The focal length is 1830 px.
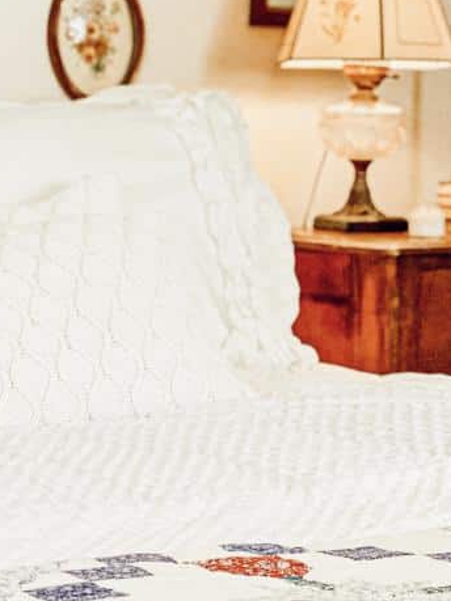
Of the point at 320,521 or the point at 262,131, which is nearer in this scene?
the point at 320,521

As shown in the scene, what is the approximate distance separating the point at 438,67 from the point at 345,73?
0.18 meters

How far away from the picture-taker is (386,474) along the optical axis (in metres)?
1.81

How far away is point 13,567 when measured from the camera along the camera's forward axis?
1522 mm

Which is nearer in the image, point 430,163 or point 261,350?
point 261,350

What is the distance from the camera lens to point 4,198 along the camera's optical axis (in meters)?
2.43

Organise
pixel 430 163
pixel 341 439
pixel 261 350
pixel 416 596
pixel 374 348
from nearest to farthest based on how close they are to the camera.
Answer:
1. pixel 416 596
2. pixel 341 439
3. pixel 261 350
4. pixel 374 348
5. pixel 430 163

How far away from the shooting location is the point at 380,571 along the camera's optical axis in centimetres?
150

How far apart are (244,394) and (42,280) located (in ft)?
0.99

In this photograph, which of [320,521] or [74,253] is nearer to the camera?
[320,521]

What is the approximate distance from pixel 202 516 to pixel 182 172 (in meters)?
1.02

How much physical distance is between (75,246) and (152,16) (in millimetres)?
1186

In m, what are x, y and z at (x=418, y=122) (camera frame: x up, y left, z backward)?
(0.36, -0.39, -3.72)

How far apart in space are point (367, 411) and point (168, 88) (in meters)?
0.92

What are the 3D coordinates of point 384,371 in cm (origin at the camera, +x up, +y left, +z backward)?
(-12, -27, -311)

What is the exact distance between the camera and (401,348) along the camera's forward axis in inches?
123

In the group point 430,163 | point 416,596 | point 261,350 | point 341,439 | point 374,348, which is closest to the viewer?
point 416,596

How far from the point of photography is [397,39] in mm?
3210

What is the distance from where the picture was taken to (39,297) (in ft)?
7.03

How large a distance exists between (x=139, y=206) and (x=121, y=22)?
2.91 ft

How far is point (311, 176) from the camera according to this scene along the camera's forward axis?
140 inches

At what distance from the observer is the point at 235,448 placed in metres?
1.92

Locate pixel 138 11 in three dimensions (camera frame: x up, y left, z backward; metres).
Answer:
(0.52, 0.16, -3.30)
